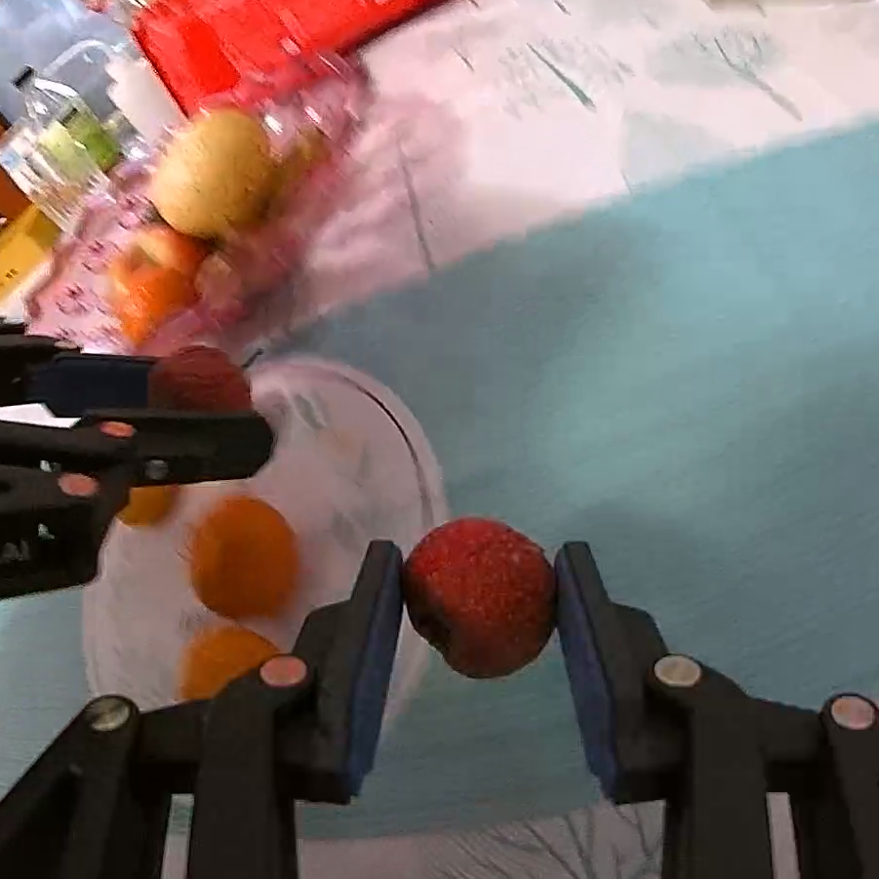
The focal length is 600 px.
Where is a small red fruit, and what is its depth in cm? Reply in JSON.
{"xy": [477, 582], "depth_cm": 10.5}
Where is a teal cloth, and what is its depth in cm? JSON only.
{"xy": [846, 397], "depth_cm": 17.3}
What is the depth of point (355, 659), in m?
0.078
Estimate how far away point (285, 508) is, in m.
0.234
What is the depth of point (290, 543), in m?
0.204
